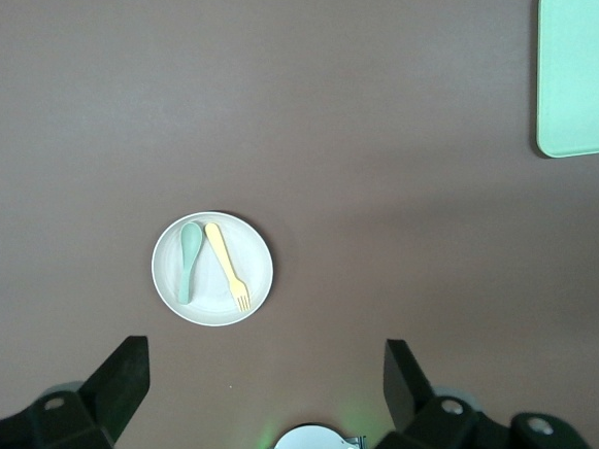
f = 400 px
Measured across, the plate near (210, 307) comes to 7.9 in.
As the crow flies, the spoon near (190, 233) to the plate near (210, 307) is 5.5 in.
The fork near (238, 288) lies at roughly 26.7 in from the camera.
